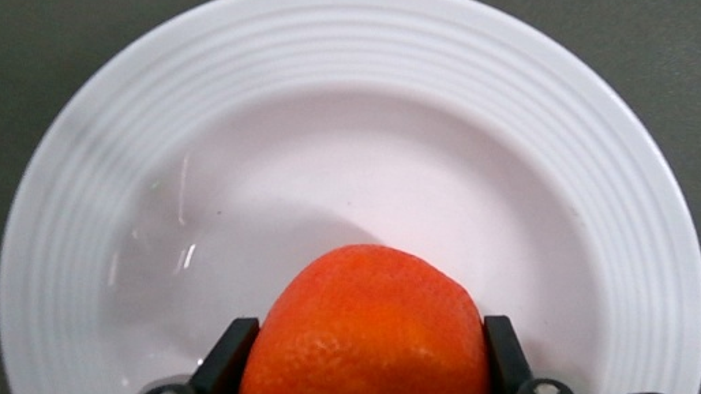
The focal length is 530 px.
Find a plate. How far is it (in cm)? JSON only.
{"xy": [291, 122], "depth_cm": 16.5}
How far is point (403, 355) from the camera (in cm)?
12.3
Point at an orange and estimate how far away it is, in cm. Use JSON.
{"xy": [364, 389], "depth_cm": 12.0}
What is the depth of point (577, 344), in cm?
17.6
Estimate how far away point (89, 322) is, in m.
0.17
